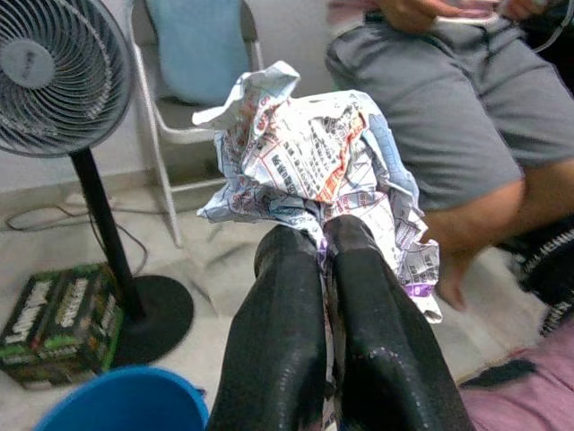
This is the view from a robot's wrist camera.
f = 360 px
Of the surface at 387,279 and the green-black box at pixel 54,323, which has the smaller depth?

the surface at 387,279

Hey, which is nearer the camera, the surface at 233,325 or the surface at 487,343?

the surface at 233,325

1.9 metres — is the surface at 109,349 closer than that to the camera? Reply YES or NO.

YES

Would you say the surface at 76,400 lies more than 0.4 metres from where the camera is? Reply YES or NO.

YES

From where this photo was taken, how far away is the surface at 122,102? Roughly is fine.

0.54 metres

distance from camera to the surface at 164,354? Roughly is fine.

0.87 metres

